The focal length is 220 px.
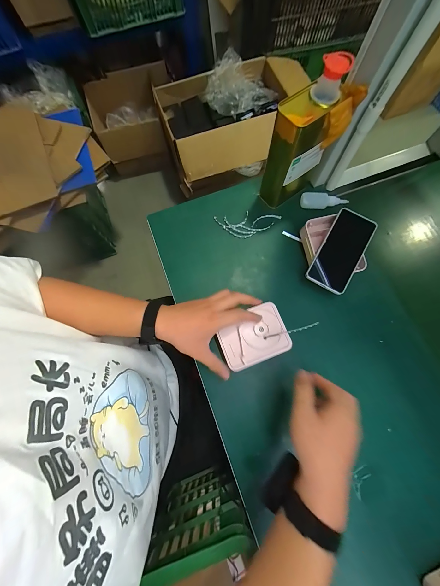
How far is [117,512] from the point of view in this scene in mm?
250

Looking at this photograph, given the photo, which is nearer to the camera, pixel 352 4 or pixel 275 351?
pixel 275 351

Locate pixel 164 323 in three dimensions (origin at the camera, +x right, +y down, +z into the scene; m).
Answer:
(-0.091, 0.051, 0.366)

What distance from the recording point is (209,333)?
0.378 metres

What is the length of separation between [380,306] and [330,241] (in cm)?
16.9

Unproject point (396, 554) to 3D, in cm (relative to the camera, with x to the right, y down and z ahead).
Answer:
(32.2, 47.6, 40.5)

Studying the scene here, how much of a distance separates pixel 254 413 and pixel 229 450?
0.259 ft

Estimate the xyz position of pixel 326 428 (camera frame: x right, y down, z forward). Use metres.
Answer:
(0.139, 0.177, 0.290)

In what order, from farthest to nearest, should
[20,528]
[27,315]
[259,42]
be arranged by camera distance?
[259,42]
[27,315]
[20,528]

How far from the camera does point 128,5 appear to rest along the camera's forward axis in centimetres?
90.2

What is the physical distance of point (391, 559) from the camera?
0.401 meters

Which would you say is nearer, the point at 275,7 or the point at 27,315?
the point at 27,315

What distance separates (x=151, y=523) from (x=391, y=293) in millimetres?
587

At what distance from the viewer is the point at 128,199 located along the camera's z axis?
1513 mm

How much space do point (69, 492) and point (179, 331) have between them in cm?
21.5

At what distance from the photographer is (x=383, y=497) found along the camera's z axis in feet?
1.608

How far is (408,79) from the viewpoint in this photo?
1290mm

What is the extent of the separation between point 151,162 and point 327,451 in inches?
60.86

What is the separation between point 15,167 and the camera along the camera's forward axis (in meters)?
0.970

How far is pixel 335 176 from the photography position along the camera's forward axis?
0.496 meters

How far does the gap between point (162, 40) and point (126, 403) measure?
65.72 inches

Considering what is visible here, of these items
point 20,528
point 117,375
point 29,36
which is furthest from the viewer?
point 29,36

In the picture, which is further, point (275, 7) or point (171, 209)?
point (275, 7)
